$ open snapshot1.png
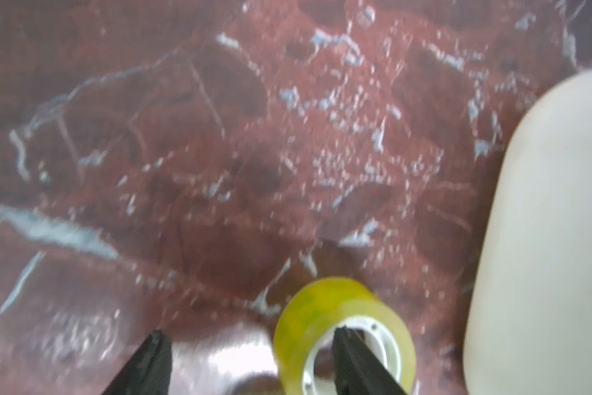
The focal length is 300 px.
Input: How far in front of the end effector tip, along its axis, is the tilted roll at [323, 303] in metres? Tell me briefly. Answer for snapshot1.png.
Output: Approx. 0.010 metres.
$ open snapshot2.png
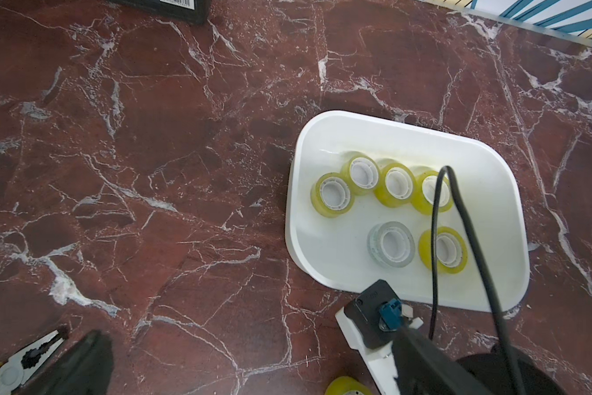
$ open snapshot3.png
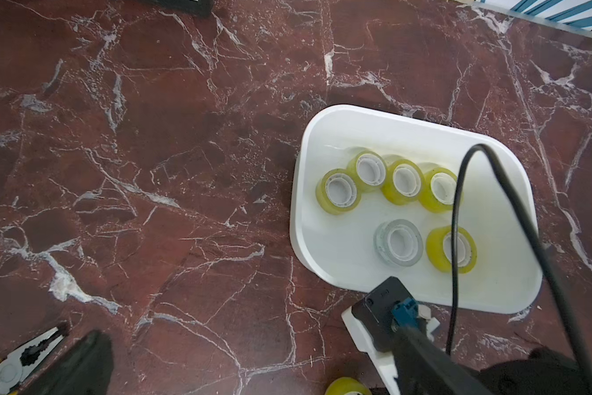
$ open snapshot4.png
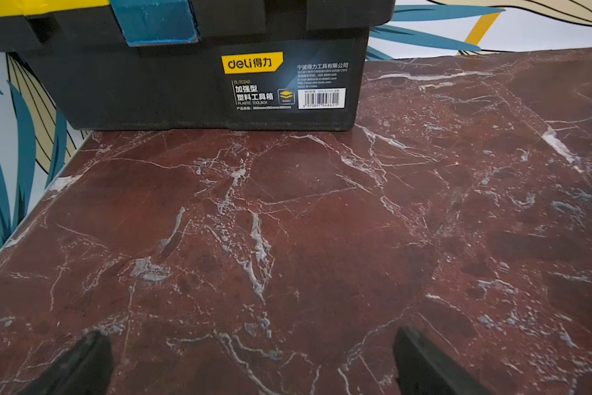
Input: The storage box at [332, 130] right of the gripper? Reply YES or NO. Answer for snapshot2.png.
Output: YES
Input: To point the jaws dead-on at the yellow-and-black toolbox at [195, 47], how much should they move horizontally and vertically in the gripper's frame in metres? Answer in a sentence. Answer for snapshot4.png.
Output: Shift 0.048 metres left and 0.062 metres up.
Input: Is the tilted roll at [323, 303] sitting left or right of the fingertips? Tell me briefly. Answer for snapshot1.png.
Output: Going by the photo, right.
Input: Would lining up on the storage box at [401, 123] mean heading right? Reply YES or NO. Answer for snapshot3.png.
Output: YES
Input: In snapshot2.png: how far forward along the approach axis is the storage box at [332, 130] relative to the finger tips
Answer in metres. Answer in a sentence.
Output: That'd be 0.247 metres.
